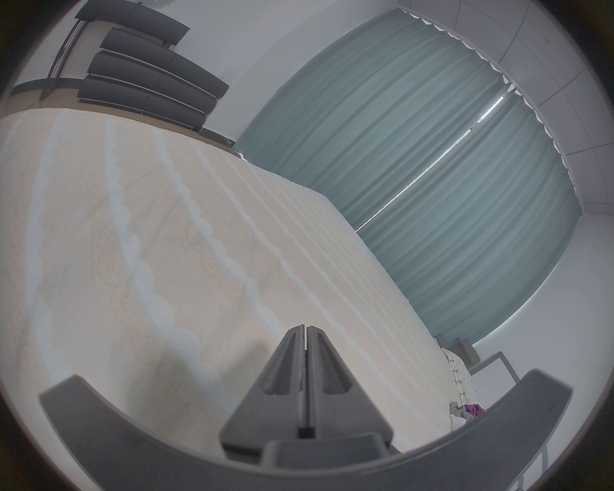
What is the distance between the camera and point column 215, row 233?
A. 1153 millimetres B. 160 millimetres C. 597 millimetres D. 310 millimetres
Answer:
B. 160 millimetres
Point column 305, row 171 to point column 215, row 233, how far?
A. 898 millimetres B. 2429 millimetres C. 1477 millimetres
Answer:
C. 1477 millimetres
Distance of point column 411, row 338 from the lens?
A. 457 millimetres B. 314 millimetres
Answer:
A. 457 millimetres
delta depth point column 449, row 156 vs point column 238, row 299?
A. 413 millimetres B. 1707 millimetres C. 839 millimetres
Answer:
C. 839 millimetres
For this image, determine the depth of point column 405, row 129.
A. 1995 millimetres B. 1076 millimetres C. 3697 millimetres D. 581 millimetres
Answer:
B. 1076 millimetres
If I'm looking through this camera, how far away is point column 305, row 171?
A. 1470 millimetres B. 2579 millimetres
Answer:
A. 1470 millimetres
From this vantage point, how far off is point column 377, row 99?
A. 1872 millimetres B. 1097 millimetres
Answer:
B. 1097 millimetres
Distance from point column 405, row 129 to point column 377, row 99?
A. 382 millimetres B. 807 millimetres
Answer:
A. 382 millimetres
